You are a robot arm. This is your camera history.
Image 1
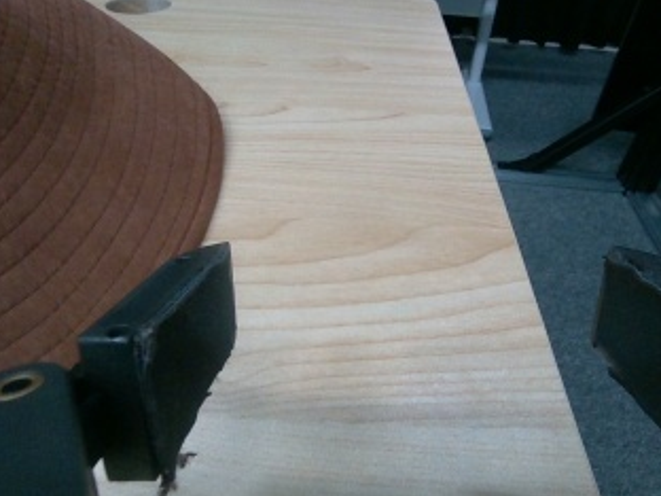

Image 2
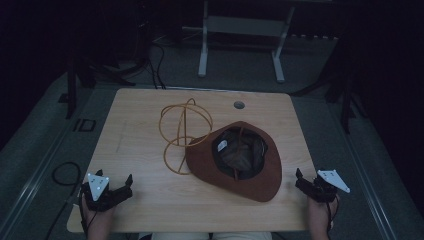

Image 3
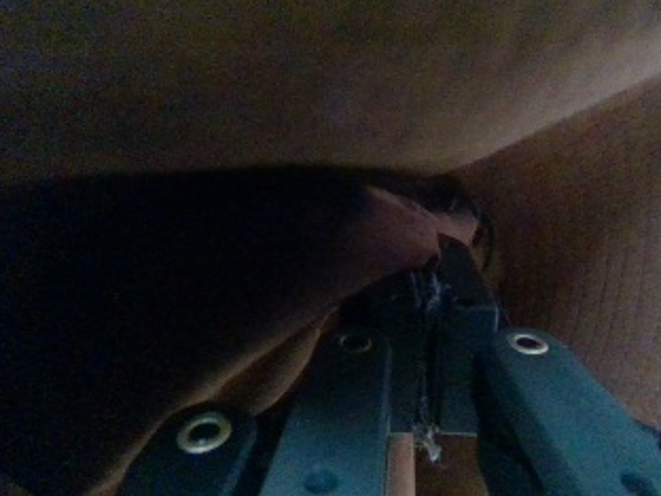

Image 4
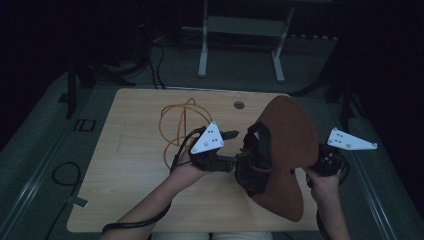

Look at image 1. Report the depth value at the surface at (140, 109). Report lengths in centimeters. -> About 20.9cm
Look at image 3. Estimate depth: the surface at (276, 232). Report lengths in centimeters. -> About 9.5cm
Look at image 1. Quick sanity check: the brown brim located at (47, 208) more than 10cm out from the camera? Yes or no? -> Yes
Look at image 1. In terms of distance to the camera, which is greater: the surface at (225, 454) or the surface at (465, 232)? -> The surface at (465, 232)
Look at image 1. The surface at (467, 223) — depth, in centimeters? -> About 19.1cm
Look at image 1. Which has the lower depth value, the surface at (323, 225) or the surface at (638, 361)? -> The surface at (638, 361)
